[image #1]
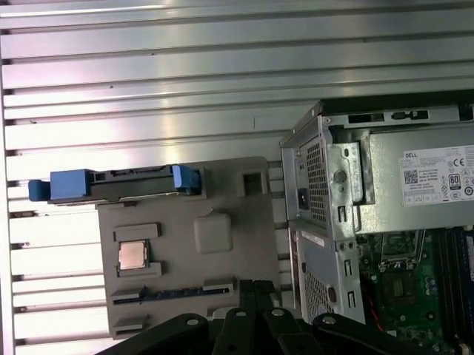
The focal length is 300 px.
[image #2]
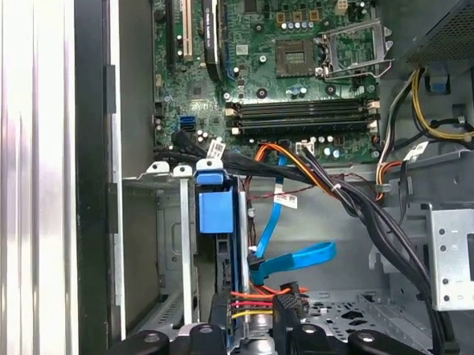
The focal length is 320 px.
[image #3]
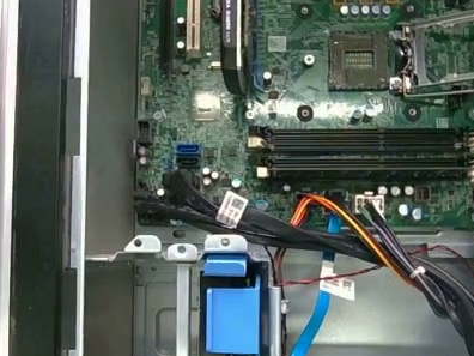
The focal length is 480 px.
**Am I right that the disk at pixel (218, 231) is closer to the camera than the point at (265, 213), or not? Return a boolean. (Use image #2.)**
True

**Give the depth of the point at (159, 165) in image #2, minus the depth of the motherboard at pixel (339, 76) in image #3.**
-136mm.

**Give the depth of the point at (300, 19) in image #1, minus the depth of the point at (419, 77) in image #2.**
59mm.

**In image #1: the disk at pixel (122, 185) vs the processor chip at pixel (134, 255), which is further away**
The processor chip.

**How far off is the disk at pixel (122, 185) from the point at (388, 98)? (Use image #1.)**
208mm.

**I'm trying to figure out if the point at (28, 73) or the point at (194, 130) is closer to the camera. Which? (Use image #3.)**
The point at (28, 73).

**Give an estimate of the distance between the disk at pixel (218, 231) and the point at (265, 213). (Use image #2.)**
161mm.

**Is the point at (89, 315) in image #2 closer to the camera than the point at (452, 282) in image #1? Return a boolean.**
True

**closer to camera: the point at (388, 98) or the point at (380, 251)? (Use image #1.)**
The point at (388, 98).

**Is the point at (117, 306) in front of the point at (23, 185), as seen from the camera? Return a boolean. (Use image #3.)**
False

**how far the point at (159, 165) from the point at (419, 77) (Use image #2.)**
288mm.

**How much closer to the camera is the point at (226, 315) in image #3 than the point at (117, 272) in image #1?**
166mm.

